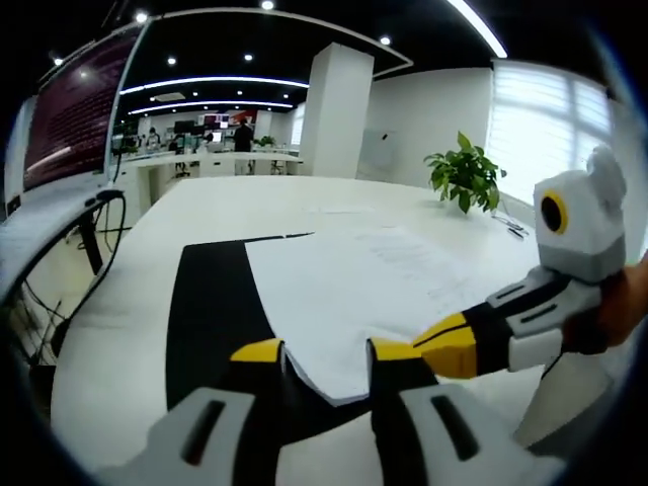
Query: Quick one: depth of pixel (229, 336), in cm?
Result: About 17 centimetres.
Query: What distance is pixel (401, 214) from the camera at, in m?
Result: 0.65 metres, roughly.
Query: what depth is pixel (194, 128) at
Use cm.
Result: Estimated at 416 centimetres.
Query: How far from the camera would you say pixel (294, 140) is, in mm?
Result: Maybe 5984 millimetres.
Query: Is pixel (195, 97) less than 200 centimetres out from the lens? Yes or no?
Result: no
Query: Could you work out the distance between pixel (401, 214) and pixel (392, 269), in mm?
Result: Around 391 millimetres.
